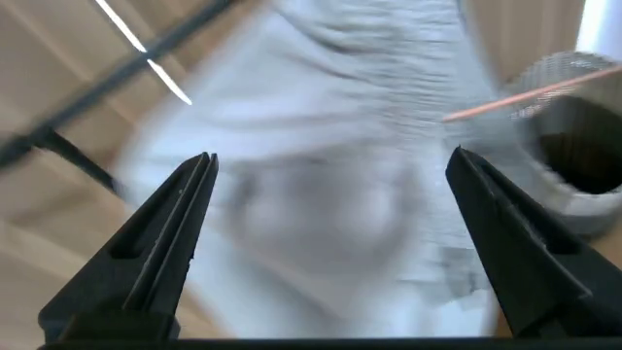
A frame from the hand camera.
Depth reading at pixel (153, 105)?
(A) 329 millimetres
(B) 673 millimetres
(C) 2811 millimetres
(D) 1376 millimetres
(B) 673 millimetres
From where this photo was taken, how far away is pixel (547, 40)?
(A) 1019 millimetres
(B) 1454 millimetres
(A) 1019 millimetres
Is pixel (46, 105) in excess of 1000 millimetres from the lens?
(A) No
(B) Yes
(A) No
